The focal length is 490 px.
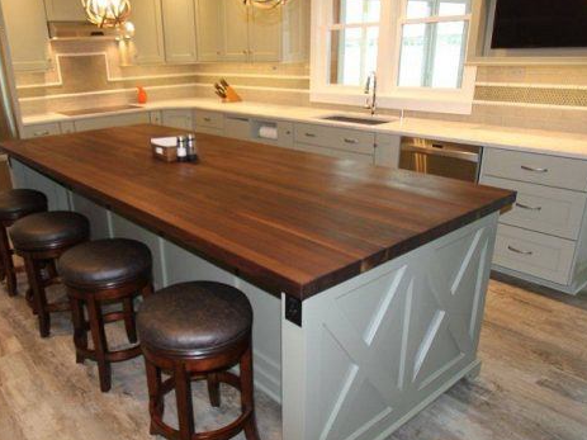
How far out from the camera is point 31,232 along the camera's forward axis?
2.37 metres

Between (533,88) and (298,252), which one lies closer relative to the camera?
(298,252)

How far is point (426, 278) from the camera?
5.93 ft

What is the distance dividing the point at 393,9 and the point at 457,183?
269 cm

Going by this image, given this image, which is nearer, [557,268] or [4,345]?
[4,345]

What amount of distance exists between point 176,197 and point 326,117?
110 inches

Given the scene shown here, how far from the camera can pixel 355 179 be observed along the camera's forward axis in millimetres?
2191

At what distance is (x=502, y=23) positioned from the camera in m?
3.26

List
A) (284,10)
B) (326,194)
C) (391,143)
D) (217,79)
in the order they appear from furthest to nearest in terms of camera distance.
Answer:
1. (217,79)
2. (284,10)
3. (391,143)
4. (326,194)

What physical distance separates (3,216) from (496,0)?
333 centimetres

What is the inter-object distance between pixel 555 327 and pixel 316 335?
6.38ft

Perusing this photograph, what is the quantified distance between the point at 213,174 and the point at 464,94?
2471 millimetres

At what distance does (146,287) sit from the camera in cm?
217

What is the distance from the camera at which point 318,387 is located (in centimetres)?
149

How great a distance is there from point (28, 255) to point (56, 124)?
2769mm

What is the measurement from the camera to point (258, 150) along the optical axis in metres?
2.87

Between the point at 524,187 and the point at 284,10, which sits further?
the point at 284,10

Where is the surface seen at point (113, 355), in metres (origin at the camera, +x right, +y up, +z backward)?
(-0.84, -0.63, -2.17)

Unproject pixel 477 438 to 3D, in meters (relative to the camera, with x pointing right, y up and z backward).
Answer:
(0.73, -0.87, -1.99)

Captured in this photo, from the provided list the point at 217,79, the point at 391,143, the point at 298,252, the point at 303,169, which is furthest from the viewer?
the point at 217,79

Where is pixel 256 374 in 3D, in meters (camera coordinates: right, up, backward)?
(-0.17, -0.72, -2.23)

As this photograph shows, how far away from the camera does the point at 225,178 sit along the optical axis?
2241 mm

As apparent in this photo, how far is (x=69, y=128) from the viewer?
4.80m
